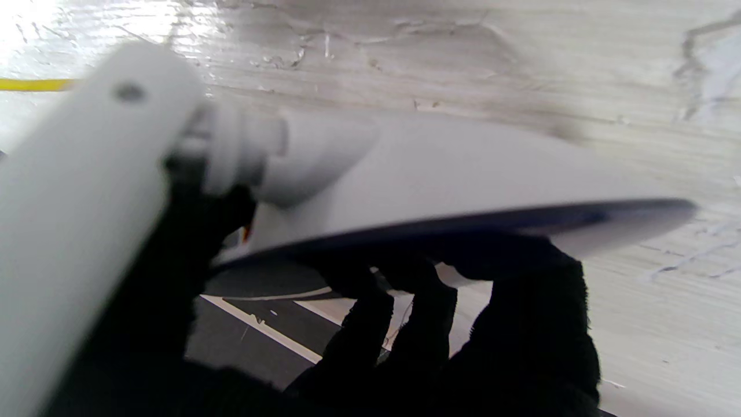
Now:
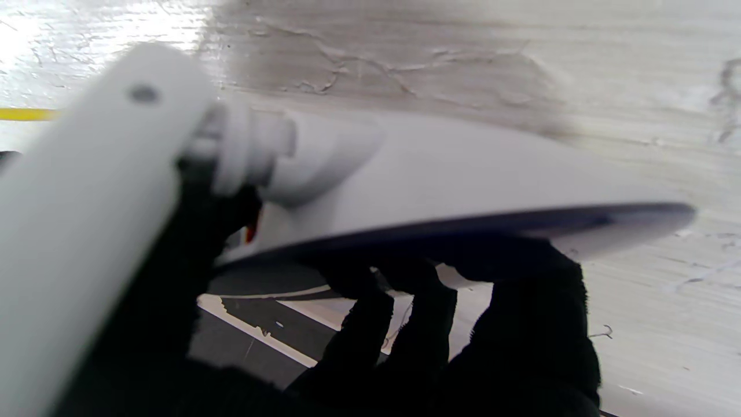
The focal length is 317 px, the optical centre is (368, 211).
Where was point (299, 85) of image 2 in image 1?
[269, 60]
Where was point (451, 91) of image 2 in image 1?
[416, 65]
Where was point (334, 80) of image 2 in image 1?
[302, 54]
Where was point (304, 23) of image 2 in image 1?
out of view
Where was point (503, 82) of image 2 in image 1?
[467, 56]
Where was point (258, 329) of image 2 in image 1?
[252, 316]
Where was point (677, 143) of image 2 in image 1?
[643, 121]
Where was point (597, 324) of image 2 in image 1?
hidden
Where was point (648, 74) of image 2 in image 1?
[609, 46]
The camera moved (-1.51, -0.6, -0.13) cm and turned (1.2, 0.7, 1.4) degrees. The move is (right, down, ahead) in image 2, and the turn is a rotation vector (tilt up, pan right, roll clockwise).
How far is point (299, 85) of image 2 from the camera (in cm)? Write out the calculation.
In image 1: (269, 60)
Lens distortion: small
Corrected for the turn = (269, 60) rotated by (-1.2, -0.7, -1.4) degrees = (262, 70)
Shift in x = 262 - 299 = -37 px
Pixels from centre = 262 - 368 = -106 px
Depth = (focal length * move right - pixels from centre * move ahead) / shift = (317 * (-1.51) - (-106) * (-0.13)) / (-37) = (-478.67 - 13.78) / (-37) = -492.45 / (-37) = 13.3 cm
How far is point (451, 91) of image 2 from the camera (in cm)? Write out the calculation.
In image 1: (416, 65)
Lens distortion: small
Corrected for the turn = (416, 65) rotated by (-1.2, -0.7, -1.4) degrees = (408, 72)
Shift in x = 408 - 451 = -43 px
Pixels from centre = 408 - 368 = 40 px
Depth = (focal length * move right - pixels from centre * move ahead) / shift = (317 * (-1.51) - 40 * (-0.13)) / (-43) = (-478.67 - (-5.2)) / (-43) = -473.47 / (-43) = 11.0 cm
